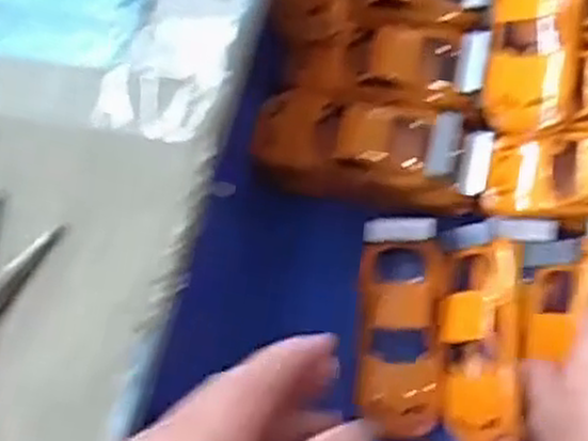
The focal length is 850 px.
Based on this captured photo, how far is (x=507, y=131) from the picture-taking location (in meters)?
0.517

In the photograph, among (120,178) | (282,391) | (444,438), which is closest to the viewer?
(282,391)

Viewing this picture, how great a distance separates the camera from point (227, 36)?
37.6 cm

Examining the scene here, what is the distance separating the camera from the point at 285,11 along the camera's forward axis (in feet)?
1.799

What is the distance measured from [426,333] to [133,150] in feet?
0.781

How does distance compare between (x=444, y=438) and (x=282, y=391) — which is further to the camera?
(x=444, y=438)

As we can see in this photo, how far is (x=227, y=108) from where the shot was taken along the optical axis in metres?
0.372

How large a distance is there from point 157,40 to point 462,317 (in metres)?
0.244

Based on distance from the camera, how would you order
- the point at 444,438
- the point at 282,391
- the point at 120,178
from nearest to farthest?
the point at 282,391 → the point at 120,178 → the point at 444,438

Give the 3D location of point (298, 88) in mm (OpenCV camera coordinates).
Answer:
(4, -87, 559)

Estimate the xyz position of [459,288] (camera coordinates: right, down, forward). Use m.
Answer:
(0.105, 0.043, 0.531)

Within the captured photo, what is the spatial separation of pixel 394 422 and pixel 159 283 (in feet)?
0.774

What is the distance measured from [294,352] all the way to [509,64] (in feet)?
0.956

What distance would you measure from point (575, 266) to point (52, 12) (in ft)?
0.995

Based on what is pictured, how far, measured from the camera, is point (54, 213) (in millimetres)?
368

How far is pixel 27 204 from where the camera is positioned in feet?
1.226

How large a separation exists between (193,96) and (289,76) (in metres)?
0.199

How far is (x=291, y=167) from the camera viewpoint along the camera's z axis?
0.530m

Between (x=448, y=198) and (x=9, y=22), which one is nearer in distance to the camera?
(x=9, y=22)

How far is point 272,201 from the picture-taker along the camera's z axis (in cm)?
53.0

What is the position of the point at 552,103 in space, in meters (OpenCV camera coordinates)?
(0.155, -0.071, 0.495)

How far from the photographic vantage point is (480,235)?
1.670 feet

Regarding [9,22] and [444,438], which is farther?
[444,438]
